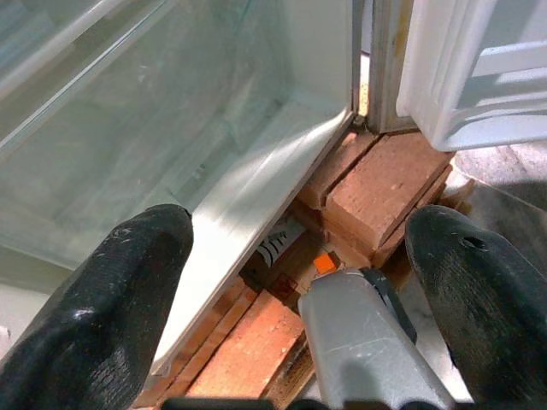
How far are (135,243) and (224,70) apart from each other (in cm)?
33.7

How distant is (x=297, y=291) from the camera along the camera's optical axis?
0.59m

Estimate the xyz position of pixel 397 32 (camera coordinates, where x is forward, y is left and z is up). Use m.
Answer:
(0.337, -0.116, 0.167)

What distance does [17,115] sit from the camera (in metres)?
0.22

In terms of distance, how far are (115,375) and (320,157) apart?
412mm

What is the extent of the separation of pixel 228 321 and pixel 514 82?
17.00 inches

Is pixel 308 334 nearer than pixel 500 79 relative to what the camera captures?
Yes

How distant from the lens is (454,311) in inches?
3.06

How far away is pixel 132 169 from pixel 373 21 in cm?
27.9

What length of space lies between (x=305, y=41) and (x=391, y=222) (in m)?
0.24

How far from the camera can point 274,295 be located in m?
0.59

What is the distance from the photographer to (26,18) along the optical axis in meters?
0.23

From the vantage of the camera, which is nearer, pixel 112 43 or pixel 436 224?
pixel 436 224

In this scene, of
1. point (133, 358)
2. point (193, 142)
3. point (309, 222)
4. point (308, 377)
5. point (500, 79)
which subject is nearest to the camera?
point (133, 358)

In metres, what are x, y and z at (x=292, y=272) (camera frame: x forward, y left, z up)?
(0.607, -0.026, -0.117)

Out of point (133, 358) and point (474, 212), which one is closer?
point (133, 358)

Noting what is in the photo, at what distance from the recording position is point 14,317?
0.791 feet

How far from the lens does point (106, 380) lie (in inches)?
2.41

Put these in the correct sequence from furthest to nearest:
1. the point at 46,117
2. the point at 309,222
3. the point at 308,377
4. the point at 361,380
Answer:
the point at 309,222
the point at 308,377
the point at 46,117
the point at 361,380

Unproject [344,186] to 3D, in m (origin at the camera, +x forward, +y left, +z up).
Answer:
(0.470, -0.089, 0.024)

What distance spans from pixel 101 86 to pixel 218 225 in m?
0.20

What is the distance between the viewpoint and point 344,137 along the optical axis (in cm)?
49.4

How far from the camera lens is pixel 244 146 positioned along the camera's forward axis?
1.495 feet
